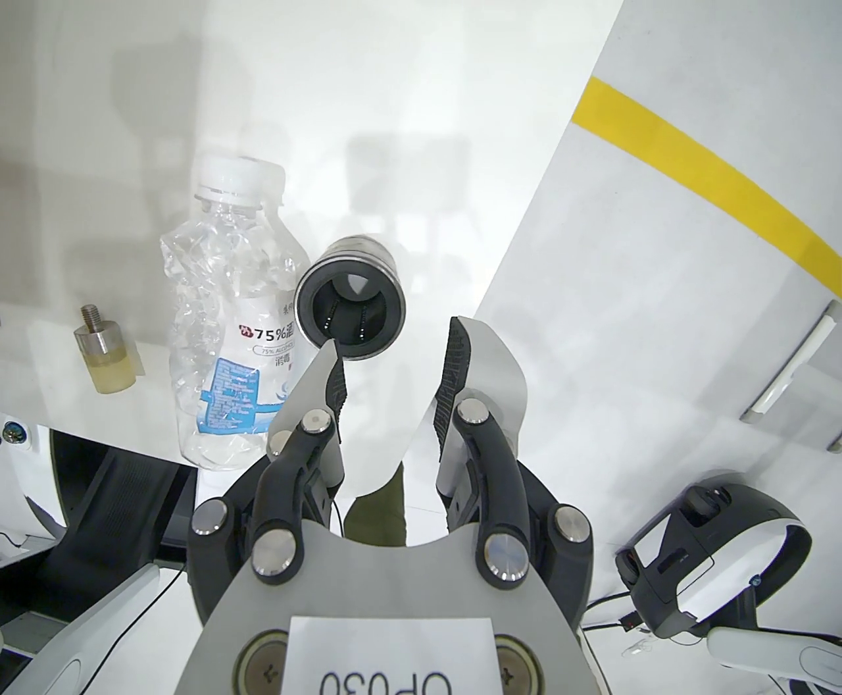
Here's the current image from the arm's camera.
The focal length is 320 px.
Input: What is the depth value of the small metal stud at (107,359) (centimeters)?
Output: Approximately 21.0 centimeters.
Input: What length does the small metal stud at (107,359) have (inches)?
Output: 2.4 inches or so.
